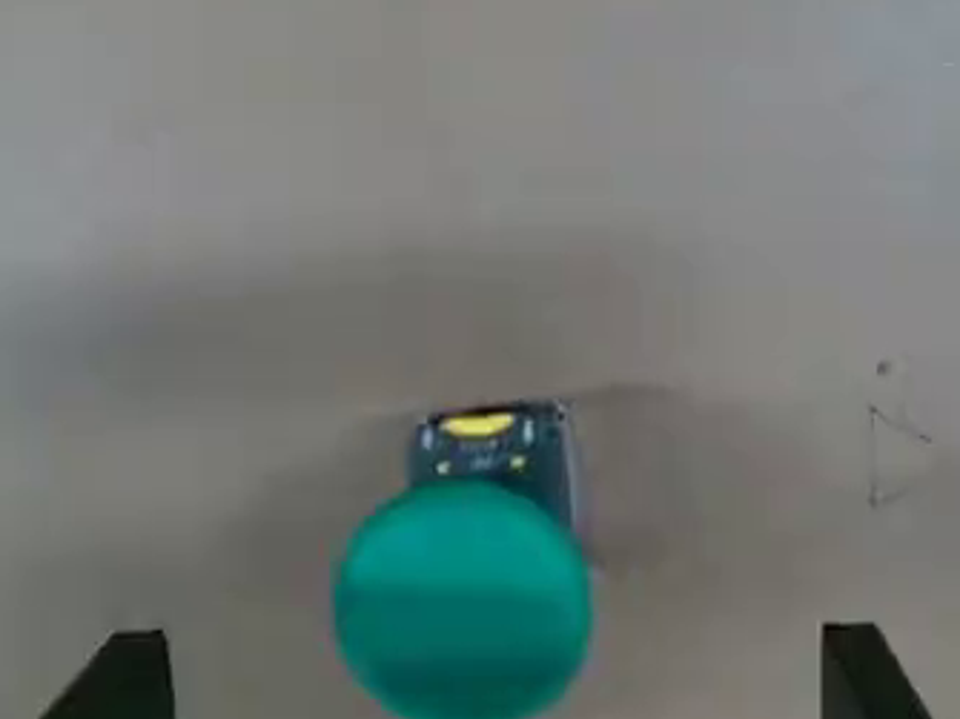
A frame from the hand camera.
L/R offset to the green button located at (x=462, y=602): left 7 millimetres
tool tip to the green button located at (x=462, y=602) along axis: 9 millimetres
